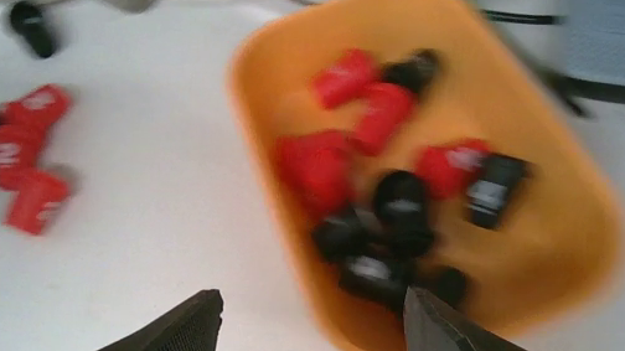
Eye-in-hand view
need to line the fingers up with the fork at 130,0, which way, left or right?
Left

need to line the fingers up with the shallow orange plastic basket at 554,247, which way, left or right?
Right

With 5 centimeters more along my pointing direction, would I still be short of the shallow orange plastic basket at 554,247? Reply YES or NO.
YES

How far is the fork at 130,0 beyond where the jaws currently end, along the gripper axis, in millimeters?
373 millimeters

